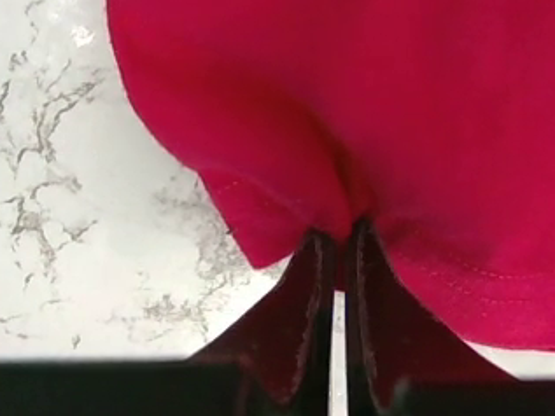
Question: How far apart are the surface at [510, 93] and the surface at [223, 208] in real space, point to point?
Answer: Approximately 2.5 in

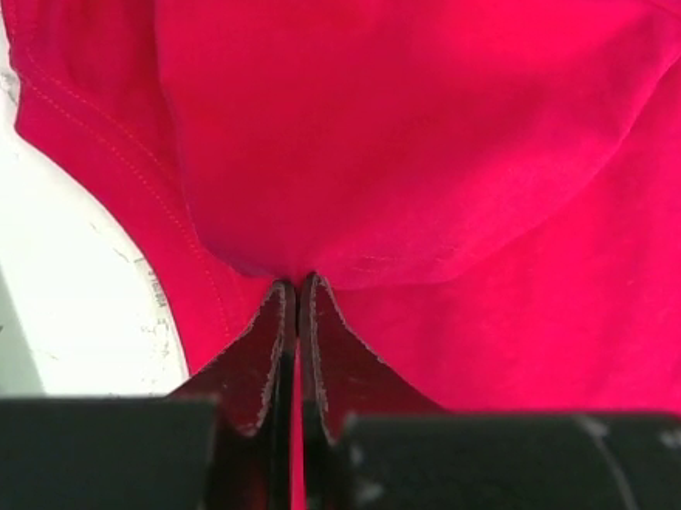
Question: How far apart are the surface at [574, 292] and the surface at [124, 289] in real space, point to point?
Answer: Approximately 7.1 in

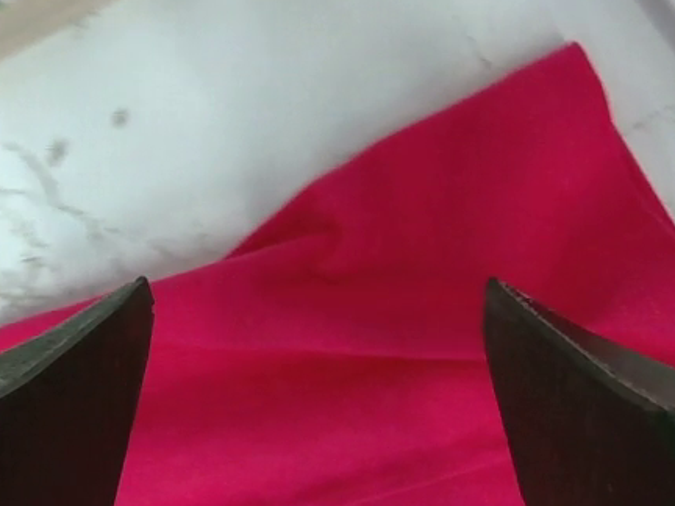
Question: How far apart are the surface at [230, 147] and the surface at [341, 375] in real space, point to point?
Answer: Approximately 3.3 in

